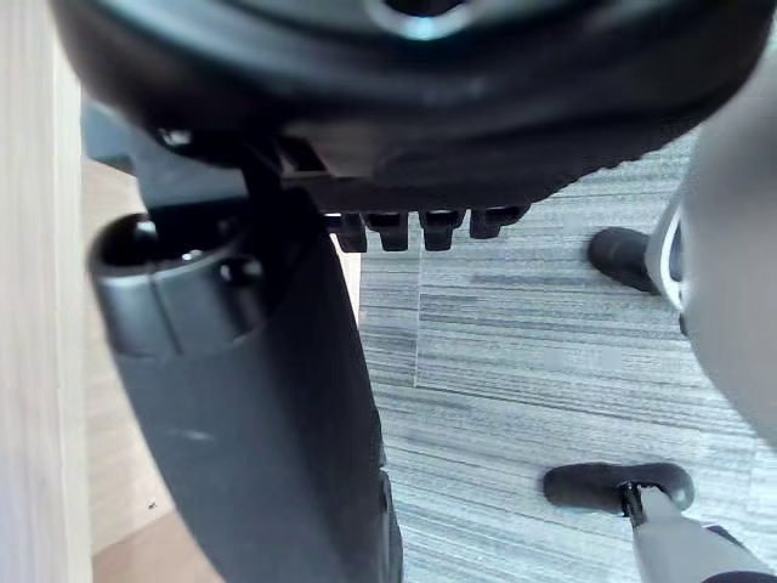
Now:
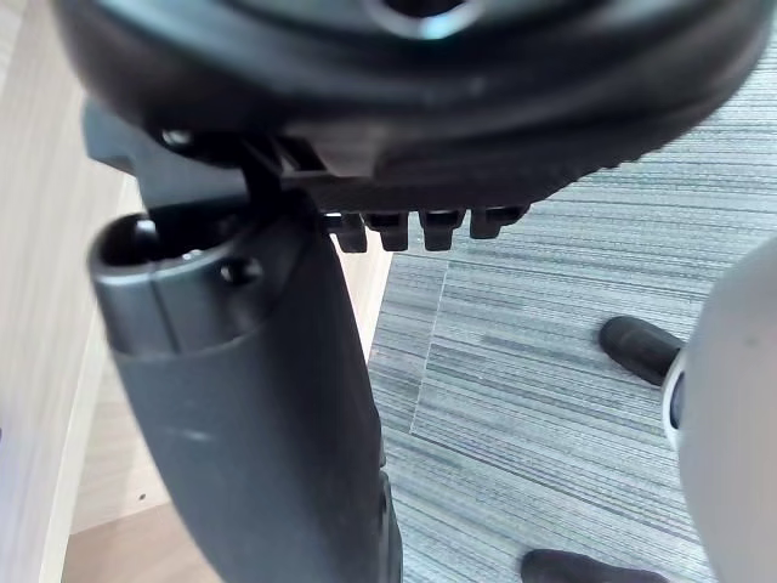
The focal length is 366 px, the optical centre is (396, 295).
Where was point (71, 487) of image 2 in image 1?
[75, 512]
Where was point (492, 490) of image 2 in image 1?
[504, 422]
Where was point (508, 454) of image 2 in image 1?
[514, 386]
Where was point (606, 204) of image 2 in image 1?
hidden
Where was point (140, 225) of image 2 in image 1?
on the gripper
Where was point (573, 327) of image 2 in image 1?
[560, 249]
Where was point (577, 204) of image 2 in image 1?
hidden
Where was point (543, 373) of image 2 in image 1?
[537, 301]
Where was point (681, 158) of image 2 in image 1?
hidden
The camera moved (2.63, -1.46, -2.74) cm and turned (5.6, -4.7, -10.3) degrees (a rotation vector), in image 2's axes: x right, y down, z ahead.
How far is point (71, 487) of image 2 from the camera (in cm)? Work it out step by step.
Match in image 1: (75, 512)
Lens distortion: small
Without the rotation = (75, 512) rotated by (-5.6, 4.7, 10.3) degrees = (74, 486)
Parallax in x = 74 − 71 = 3 px, too small to triangulate
Depth ≈ 31.0 cm
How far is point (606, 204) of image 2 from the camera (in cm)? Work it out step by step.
Match in image 1: hidden, so can't triangulate
Depth ≈ 57.7 cm
